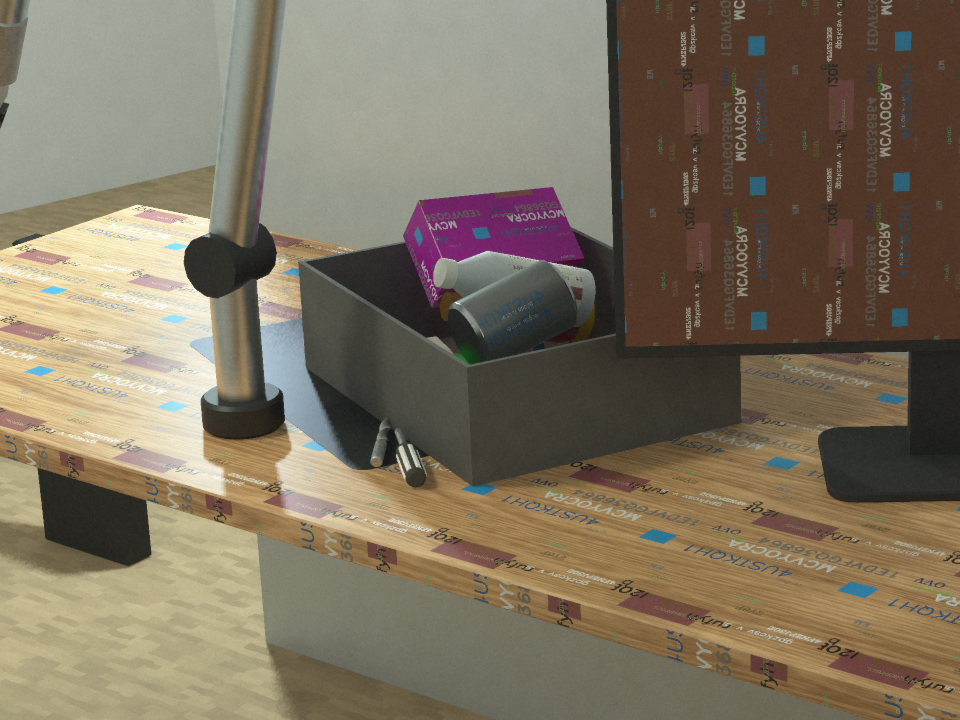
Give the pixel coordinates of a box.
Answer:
(489, 229)

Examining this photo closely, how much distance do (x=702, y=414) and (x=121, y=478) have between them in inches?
22.66

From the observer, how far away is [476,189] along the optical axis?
3207mm

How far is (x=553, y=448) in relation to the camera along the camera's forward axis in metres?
2.397

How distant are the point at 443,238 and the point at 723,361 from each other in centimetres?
34.1

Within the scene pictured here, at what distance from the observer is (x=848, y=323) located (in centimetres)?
231.6

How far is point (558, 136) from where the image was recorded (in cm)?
309.6

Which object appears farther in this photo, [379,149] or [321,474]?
[379,149]

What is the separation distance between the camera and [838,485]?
2306 millimetres

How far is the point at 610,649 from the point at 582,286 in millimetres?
868

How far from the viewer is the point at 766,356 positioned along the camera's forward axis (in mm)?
2674

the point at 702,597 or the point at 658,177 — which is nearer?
the point at 702,597

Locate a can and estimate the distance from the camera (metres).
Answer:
[513, 314], 2.429 metres

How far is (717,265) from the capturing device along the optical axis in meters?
2.304

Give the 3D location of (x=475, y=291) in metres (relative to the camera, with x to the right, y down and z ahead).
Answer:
(-0.005, -0.069, 2.517)

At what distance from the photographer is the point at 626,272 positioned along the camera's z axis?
2.311 m

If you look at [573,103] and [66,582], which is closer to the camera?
[573,103]

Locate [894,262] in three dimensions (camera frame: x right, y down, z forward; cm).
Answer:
(38.0, -8.9, 229.3)

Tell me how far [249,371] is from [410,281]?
28.8cm
